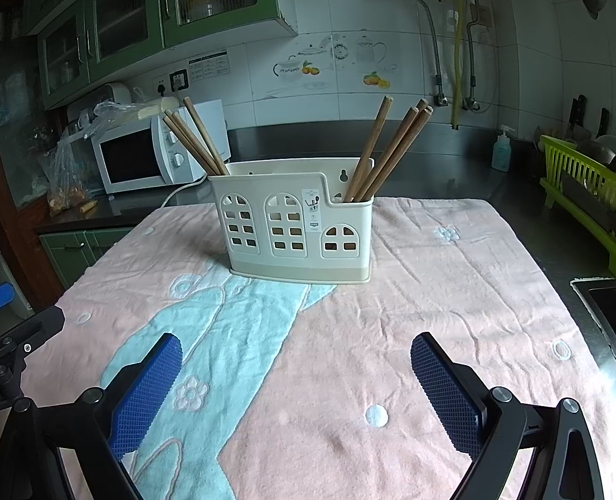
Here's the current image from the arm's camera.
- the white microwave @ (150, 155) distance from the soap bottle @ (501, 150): 116.8 centimeters
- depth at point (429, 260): 38.3 centimeters
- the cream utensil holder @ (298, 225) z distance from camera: 32.7 centimeters
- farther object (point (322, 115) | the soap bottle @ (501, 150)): point (322, 115)
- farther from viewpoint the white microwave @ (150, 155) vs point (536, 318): the white microwave @ (150, 155)
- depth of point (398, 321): 28.9 centimeters
